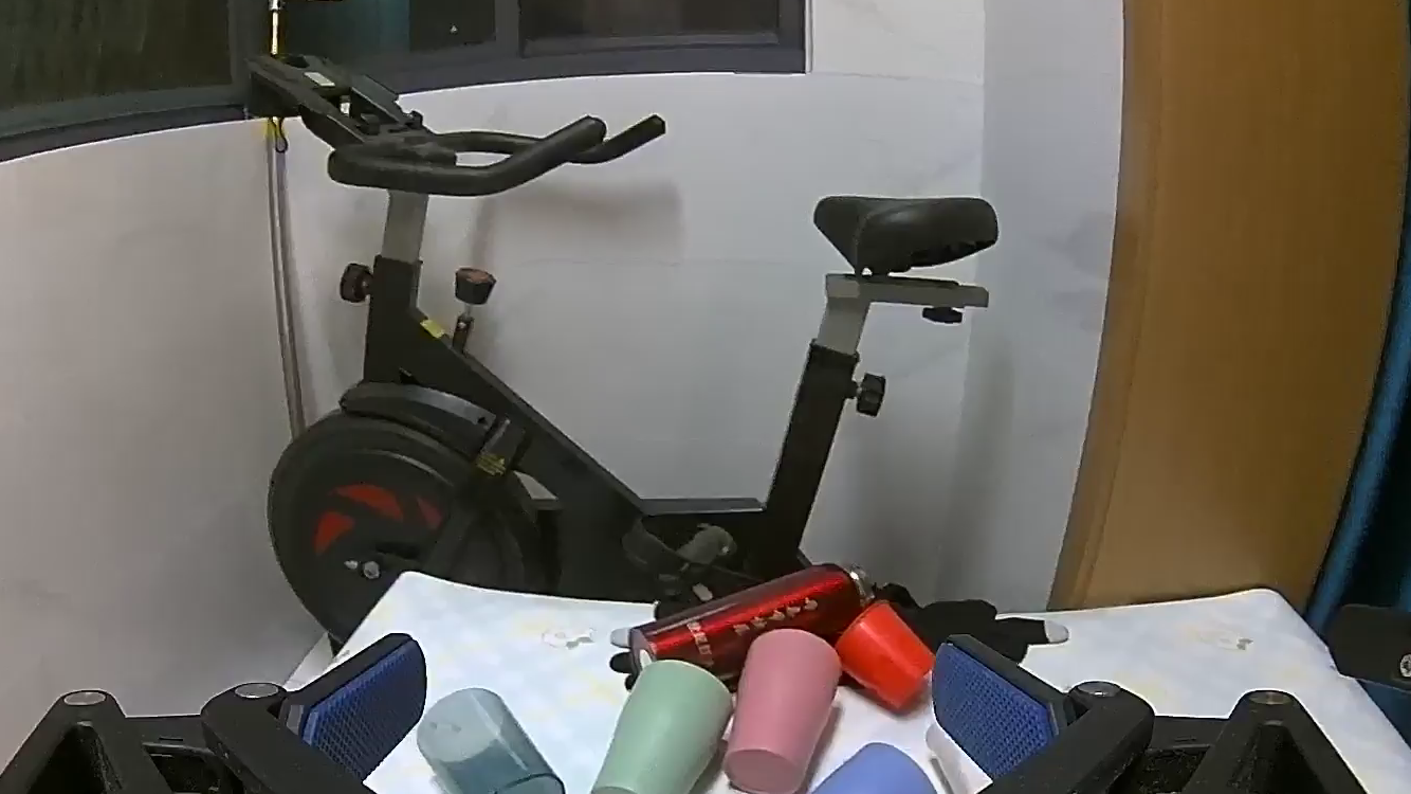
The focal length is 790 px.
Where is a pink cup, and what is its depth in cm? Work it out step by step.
Position in the image: (787, 683)
Edge pixels: (736, 701), (825, 724)
Apparent size = sqrt((825 - 736)**2 + (724 - 701)**2) = 92 px
Real size ~ 6.1 cm
Depth = focal length * real size / apparent size = 790 * 6.1 / 92 = 52.4 cm
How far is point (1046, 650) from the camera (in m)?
0.621
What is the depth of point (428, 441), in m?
1.055
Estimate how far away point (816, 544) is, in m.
1.386
